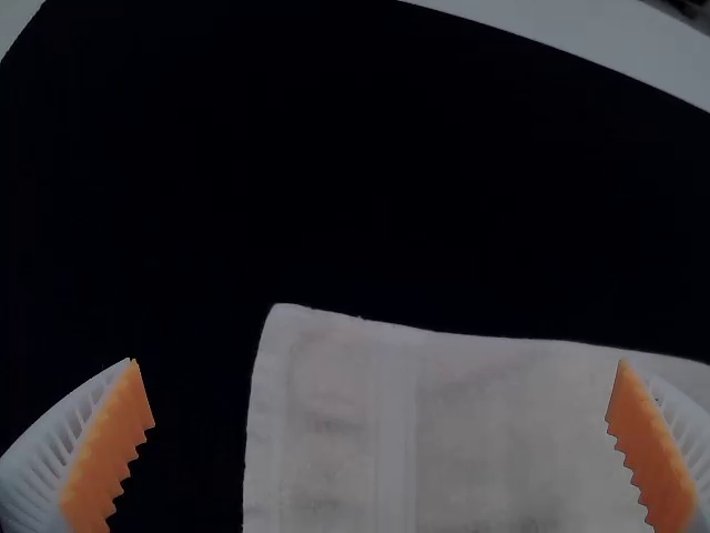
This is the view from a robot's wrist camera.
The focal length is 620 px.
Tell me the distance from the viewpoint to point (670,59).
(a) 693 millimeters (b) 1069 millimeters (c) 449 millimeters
a
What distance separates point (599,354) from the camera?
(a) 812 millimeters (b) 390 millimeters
b
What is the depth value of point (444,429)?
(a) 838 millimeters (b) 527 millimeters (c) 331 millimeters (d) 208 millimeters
c
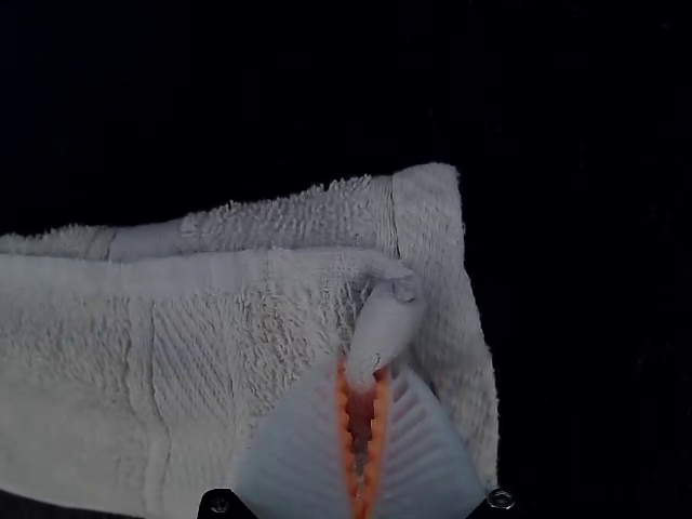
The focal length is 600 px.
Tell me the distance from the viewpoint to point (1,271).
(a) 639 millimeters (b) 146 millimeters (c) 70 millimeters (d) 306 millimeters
b
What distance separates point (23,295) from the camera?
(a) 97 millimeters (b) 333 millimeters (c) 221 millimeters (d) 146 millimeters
d
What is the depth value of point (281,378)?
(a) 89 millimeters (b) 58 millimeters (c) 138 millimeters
c
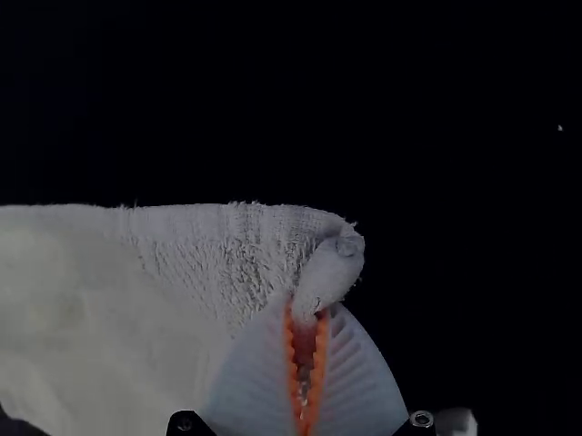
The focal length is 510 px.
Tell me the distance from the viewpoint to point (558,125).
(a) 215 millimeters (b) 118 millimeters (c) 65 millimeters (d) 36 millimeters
a
